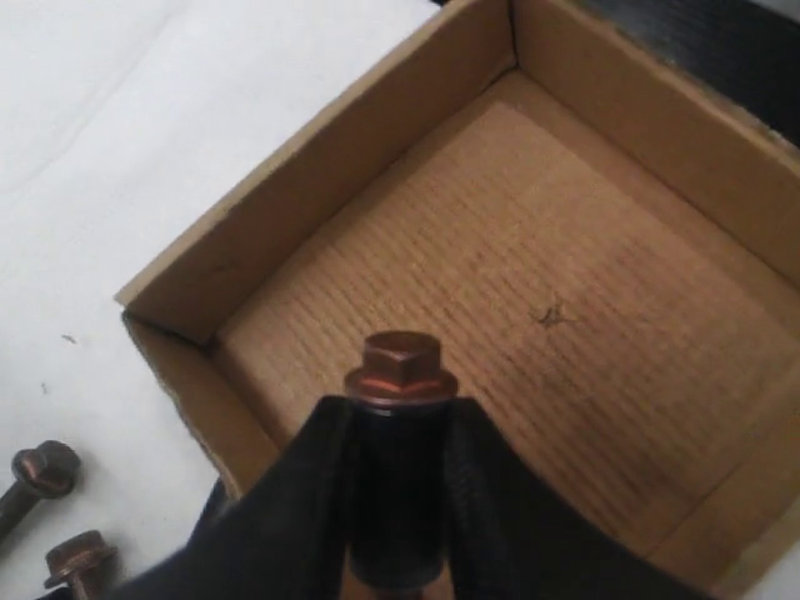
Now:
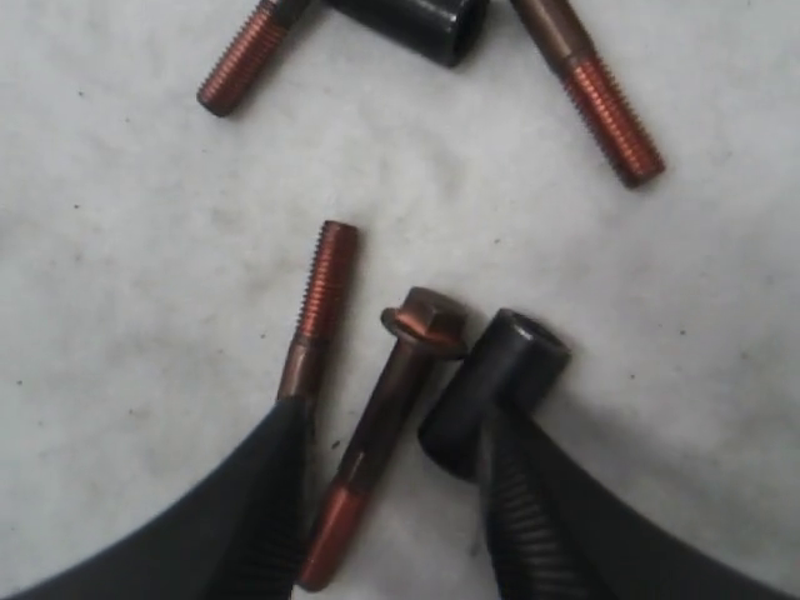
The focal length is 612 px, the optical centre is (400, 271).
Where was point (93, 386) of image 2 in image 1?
out of view
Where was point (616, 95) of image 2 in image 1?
out of view
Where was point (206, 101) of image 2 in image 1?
out of view
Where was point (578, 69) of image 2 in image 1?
out of view
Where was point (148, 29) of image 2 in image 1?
out of view
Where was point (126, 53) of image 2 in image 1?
out of view
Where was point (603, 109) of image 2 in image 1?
out of view
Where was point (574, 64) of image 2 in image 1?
out of view
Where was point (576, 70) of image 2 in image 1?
out of view
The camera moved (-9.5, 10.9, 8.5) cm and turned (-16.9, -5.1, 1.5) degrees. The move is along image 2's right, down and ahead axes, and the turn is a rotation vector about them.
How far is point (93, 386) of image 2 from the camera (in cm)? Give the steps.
Match in image 1: out of view, so can't triangulate
Depth ≈ 16.7 cm
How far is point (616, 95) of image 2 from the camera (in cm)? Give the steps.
Match in image 1: out of view, so can't triangulate
Depth ≈ 12.6 cm
